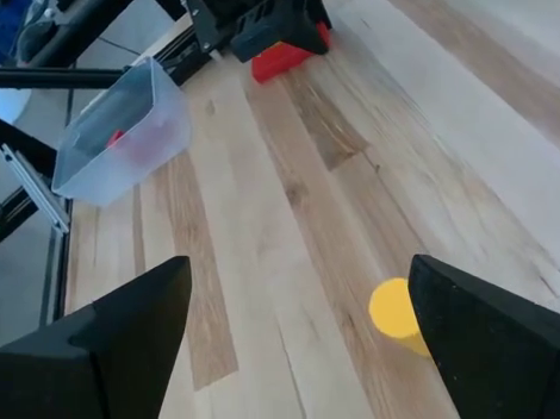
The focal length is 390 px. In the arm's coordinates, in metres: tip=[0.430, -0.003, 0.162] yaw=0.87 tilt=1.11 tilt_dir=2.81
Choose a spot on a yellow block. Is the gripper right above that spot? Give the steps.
Yellow block: at (392, 311)
Going straight down, the gripper lands at: (453, 378)
Error right in the image: about -0.007 m
Error up in the image: about 0.021 m
Image right, in the arm's axes = (cos(yaw), sin(yaw)) = (cos(0.87), sin(0.87)) = (0.645, 0.764)
Image up, in the arm's axes = (-sin(yaw), cos(yaw)) = (-0.764, 0.645)
Move = error right * image right + error up * image up = -0.007 * (0.645, 0.764) + 0.021 * (-0.764, 0.645) = (-0.021, 0.008) m
New position = tip + move = (0.430, -0.003) + (-0.021, 0.008) = (0.409, 0.005) m
Length of the move = sqrt((-0.021)^2 + 0.008^2) = 0.022 m
Lined up (within 0.02 m)? 0.022 >= 0.02, so no
